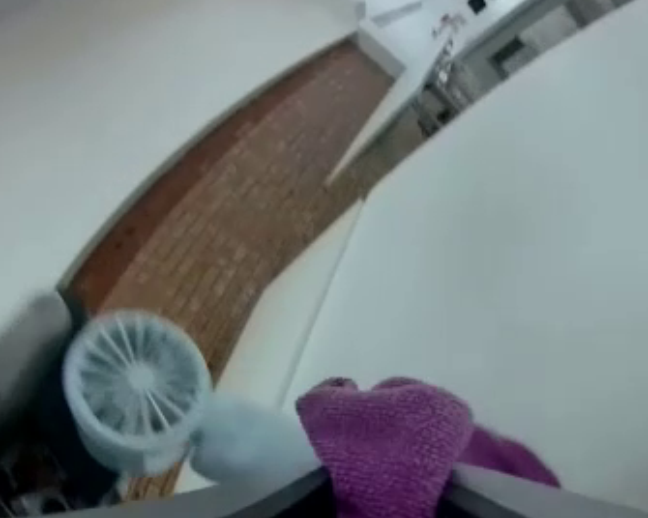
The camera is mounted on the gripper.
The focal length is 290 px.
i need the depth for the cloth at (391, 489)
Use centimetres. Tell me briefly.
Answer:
Maybe 6.0 centimeters.
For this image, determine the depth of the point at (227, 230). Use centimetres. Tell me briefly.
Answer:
Its depth is about 144.6 centimeters.
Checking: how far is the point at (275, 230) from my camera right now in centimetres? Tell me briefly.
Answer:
Approximately 158.4 centimeters.
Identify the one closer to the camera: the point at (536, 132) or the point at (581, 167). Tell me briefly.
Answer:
It's the point at (581, 167).
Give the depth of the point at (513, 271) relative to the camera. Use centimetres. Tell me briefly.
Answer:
17.1 centimeters or so.
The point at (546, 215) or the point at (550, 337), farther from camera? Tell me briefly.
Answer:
The point at (546, 215), it's more distant.
